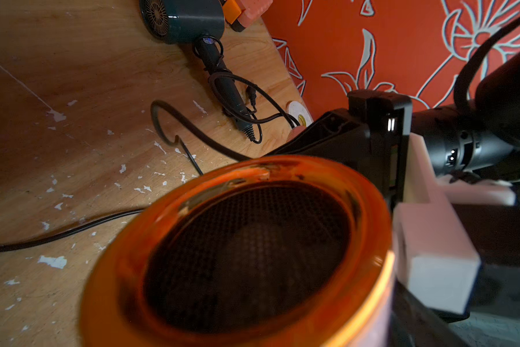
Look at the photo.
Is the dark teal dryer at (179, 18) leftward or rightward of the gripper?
Left.
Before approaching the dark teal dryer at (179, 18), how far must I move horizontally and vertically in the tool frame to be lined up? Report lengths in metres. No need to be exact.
0.15 metres left, then 0.14 metres up.
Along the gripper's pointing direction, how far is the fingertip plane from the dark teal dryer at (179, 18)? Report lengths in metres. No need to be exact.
Approximately 0.29 metres.
